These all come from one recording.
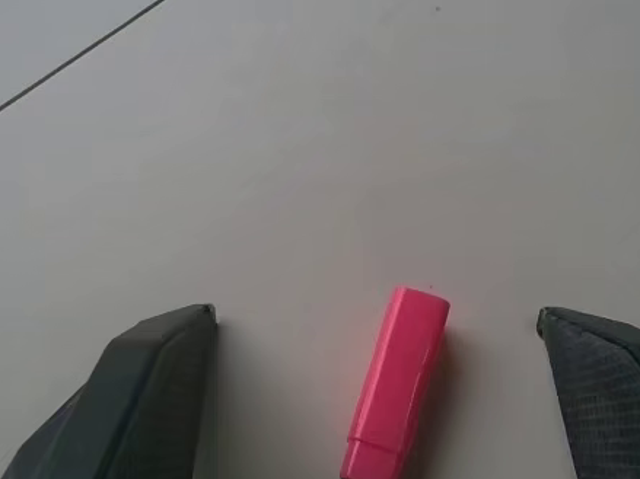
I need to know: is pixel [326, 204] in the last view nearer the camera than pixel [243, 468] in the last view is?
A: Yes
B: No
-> B
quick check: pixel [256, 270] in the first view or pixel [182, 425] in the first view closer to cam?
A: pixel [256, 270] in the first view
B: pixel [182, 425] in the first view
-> B
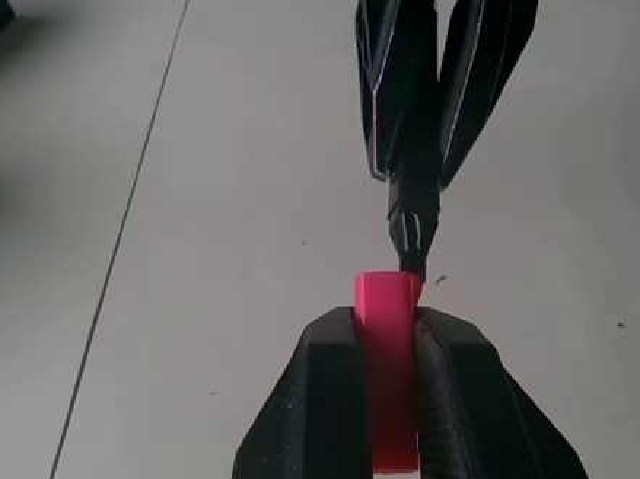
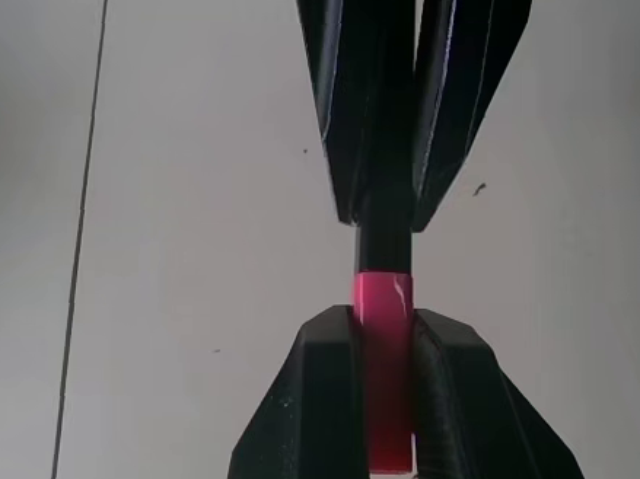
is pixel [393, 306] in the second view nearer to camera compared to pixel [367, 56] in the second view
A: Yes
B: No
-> A
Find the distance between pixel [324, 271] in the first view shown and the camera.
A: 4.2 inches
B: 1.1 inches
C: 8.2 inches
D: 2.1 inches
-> A
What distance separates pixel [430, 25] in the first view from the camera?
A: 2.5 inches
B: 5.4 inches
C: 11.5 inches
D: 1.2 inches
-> B
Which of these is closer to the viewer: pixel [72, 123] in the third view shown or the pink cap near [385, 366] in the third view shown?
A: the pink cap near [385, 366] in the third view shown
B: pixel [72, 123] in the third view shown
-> A
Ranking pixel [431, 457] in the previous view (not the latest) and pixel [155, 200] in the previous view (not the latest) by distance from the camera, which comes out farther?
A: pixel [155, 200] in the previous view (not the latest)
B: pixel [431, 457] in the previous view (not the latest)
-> A
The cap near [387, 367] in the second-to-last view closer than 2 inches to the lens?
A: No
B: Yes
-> A
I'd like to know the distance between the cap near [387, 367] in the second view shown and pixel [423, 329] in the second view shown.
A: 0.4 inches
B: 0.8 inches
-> A
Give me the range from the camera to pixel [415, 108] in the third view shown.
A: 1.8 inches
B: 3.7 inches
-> B
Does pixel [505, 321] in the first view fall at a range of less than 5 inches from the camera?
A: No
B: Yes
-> B
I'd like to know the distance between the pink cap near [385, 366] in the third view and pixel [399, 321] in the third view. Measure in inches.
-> 0.3 inches
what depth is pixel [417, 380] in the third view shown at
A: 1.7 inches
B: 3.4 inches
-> B
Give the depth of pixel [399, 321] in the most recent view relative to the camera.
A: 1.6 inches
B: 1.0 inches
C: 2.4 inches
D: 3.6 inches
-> D
